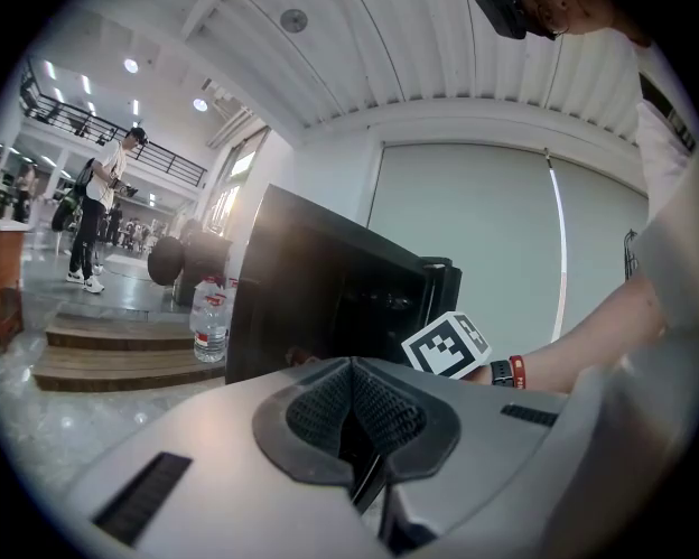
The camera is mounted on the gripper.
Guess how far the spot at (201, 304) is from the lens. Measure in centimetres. About 121.8 cm.
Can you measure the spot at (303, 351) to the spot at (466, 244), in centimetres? About 146.0 cm.
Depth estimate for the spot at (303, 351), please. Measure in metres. About 0.507 m.
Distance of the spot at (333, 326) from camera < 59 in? Yes.
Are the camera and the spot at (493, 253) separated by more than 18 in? Yes.
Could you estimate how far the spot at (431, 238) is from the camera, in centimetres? About 139.7 cm.
